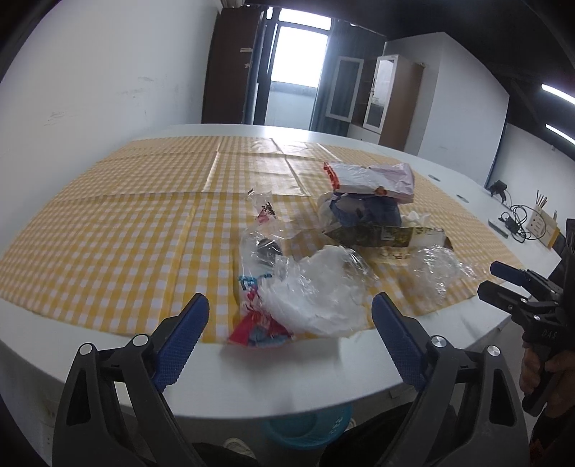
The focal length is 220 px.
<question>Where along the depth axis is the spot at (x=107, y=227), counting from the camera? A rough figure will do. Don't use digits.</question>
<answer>Two hundred forty-one millimetres</answer>
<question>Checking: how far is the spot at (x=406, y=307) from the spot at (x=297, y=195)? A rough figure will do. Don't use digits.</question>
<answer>Two hundred sixty-eight millimetres</answer>
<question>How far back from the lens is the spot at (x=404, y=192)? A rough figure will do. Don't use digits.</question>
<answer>Two hundred thirty-two millimetres</answer>
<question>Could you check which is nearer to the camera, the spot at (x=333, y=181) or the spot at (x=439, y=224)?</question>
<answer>The spot at (x=333, y=181)</answer>
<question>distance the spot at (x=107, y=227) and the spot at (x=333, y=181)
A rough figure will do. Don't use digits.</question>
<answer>Three hundred twenty-two millimetres</answer>
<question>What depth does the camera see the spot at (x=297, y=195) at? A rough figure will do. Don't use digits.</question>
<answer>Four hundred one millimetres</answer>
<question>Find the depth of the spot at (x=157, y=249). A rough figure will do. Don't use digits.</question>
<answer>Two hundred twenty-nine millimetres</answer>
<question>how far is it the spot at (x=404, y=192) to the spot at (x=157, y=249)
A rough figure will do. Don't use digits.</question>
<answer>Three hundred two millimetres</answer>
